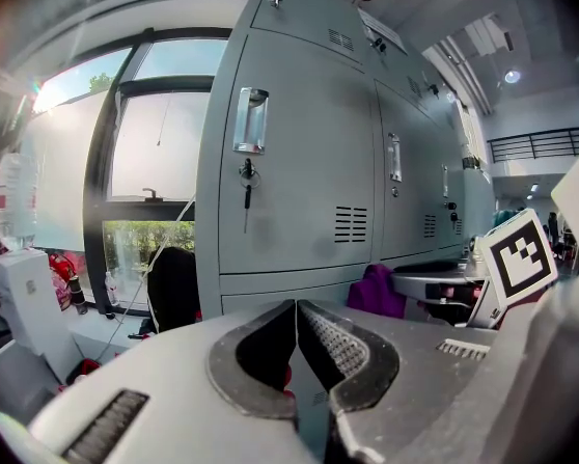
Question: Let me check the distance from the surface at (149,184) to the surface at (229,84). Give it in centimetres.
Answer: 89 cm

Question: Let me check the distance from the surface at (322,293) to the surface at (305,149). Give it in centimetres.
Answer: 23 cm

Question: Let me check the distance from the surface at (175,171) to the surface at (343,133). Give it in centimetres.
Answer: 91 cm

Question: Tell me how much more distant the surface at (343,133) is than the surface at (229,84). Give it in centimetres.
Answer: 6 cm

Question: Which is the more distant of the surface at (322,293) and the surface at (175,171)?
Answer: the surface at (175,171)

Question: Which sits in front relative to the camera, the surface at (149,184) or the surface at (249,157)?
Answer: the surface at (249,157)

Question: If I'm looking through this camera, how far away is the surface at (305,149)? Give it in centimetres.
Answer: 21 cm

